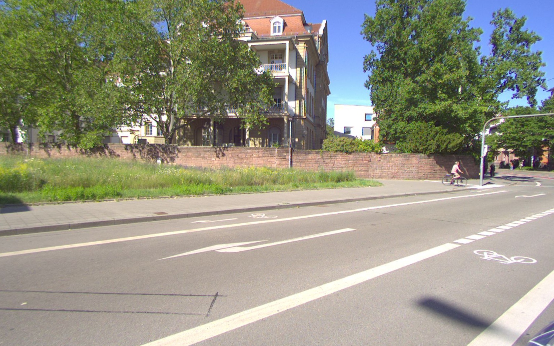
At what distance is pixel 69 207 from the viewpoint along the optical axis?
9460mm

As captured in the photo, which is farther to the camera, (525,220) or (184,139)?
(184,139)

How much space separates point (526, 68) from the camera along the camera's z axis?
31.0 m

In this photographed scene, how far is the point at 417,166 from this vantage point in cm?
3255

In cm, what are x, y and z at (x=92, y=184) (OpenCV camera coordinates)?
(-657, 39, 1231)

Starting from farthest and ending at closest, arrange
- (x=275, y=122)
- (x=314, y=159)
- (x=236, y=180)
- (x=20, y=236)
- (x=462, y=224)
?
1. (x=275, y=122)
2. (x=314, y=159)
3. (x=236, y=180)
4. (x=462, y=224)
5. (x=20, y=236)

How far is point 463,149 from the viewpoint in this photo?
37398 mm

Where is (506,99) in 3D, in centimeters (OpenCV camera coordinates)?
(2042, -632, 3304)

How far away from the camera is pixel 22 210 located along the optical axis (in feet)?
28.7

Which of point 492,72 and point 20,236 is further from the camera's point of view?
point 492,72

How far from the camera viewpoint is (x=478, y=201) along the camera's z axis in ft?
51.2

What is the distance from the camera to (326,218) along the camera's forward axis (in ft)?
33.2

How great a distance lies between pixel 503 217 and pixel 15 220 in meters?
13.1

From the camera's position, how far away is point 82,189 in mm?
10817

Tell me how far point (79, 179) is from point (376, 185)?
15830mm

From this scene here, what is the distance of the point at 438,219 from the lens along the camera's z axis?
1040 centimetres

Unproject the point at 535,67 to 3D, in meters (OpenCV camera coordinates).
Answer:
(23.11, -9.13, 33.30)

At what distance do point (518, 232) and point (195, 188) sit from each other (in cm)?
1016

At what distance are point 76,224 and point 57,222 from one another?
15.4 inches

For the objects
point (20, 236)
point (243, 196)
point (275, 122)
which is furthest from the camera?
point (275, 122)

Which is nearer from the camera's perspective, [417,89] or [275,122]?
[417,89]

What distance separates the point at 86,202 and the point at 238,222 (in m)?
4.93

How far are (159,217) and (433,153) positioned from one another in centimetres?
2977
